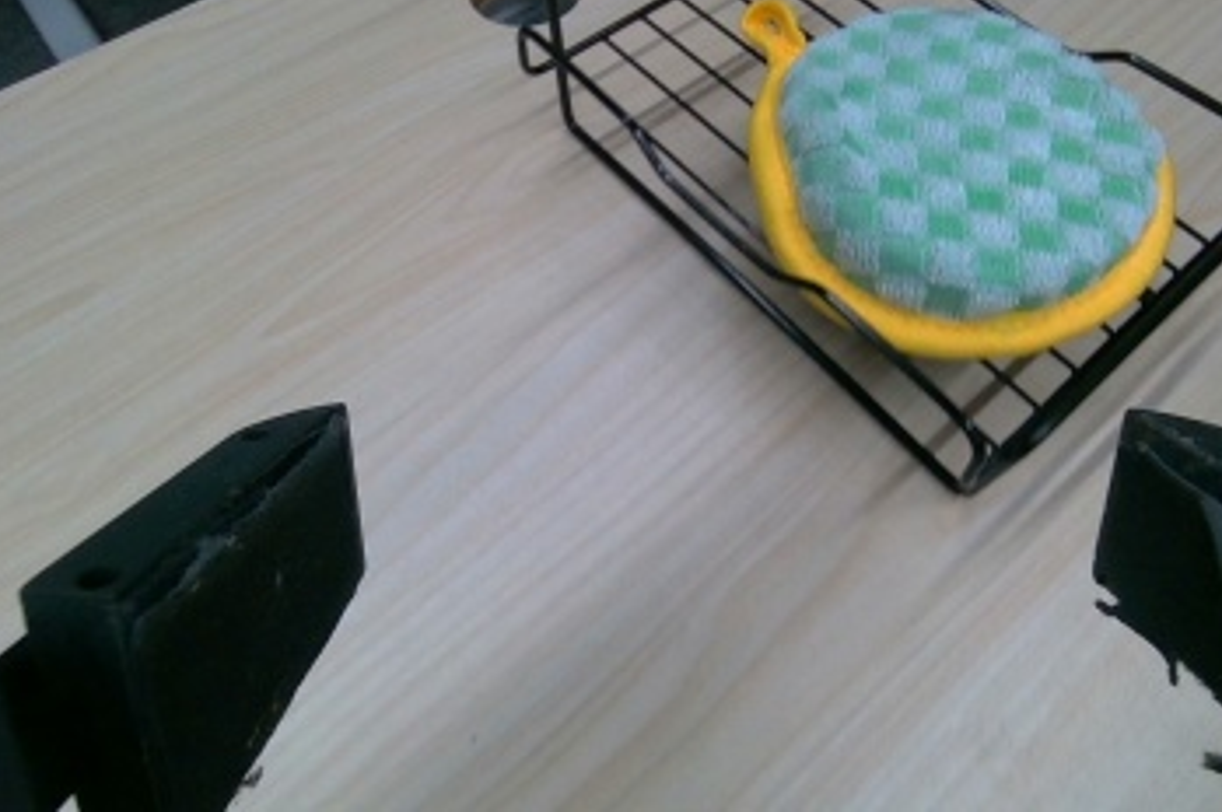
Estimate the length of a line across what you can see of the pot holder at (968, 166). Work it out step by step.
Physical size ≈ 11.9 cm
Edges: (753, 173), (1176, 195)
Size in the image = √((1176 − 753)² + (195 − 173)²) = 424 px
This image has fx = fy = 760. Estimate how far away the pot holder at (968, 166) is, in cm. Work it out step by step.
Depth = focal length × physical size ÷ size in the image = 760 × 11.9 ÷ 424 = 21.3 cm
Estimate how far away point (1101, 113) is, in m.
0.21
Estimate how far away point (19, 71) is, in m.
1.21
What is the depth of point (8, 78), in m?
1.20
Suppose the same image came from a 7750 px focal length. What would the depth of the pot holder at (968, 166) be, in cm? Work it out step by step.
Depth = focal length × physical size ÷ size in the image = 7750 × 11.9 ÷ 424 = 217.5 cm
